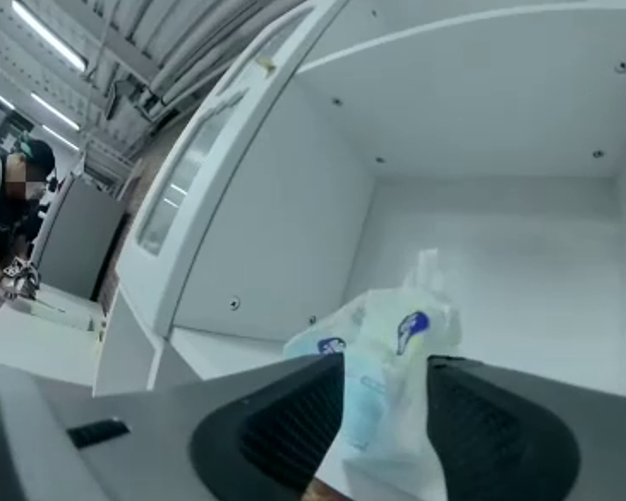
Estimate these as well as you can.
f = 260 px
Question: Given the surface at (355, 167) and the surface at (465, 205), return the one closer to the camera.
[A] the surface at (355, 167)
[B] the surface at (465, 205)
Answer: [B]

Question: Depth-wise, the surface at (254, 11) or the surface at (445, 270): which comes first?
[A] the surface at (445, 270)
[B] the surface at (254, 11)
Answer: [A]

Question: how far is the surface at (577, 307) from the surface at (355, 167) in real life
[A] 779 mm
[B] 367 mm
[C] 1652 mm
Answer: [B]

Question: What's the spatial distance between the surface at (287, 321) and the surface at (465, 205)?
[A] 296 mm
[B] 553 mm
Answer: [A]

Question: Check whether the distance from the camera to the surface at (577, 307) exceeds 100 mm.
[A] No
[B] Yes
Answer: [B]

Question: Tell me if the surface at (311, 177) is beyond 200 mm from the camera.
[A] Yes
[B] No
Answer: [A]

Question: Are the camera and the surface at (287, 321) separated by more than 470 mm?
[A] Yes
[B] No
Answer: [B]

Question: Measure the surface at (445, 270) to the surface at (254, 11), straight line.
[A] 2569 mm
[B] 1660 mm
Answer: [B]

